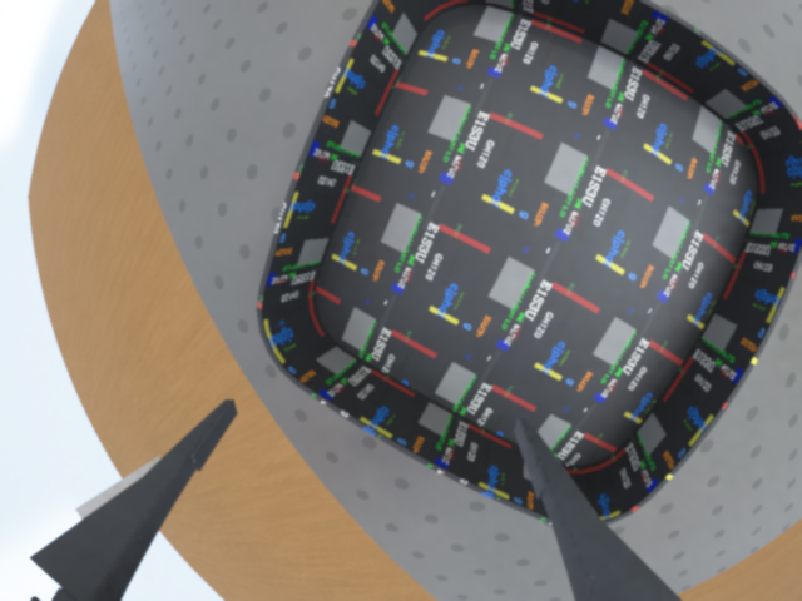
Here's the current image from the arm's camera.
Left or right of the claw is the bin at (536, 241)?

Right

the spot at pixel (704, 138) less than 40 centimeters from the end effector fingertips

Yes

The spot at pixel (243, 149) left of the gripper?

Yes

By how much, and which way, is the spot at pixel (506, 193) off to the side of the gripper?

6.1 centimeters to the right

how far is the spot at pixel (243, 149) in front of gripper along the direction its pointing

13.9 centimeters

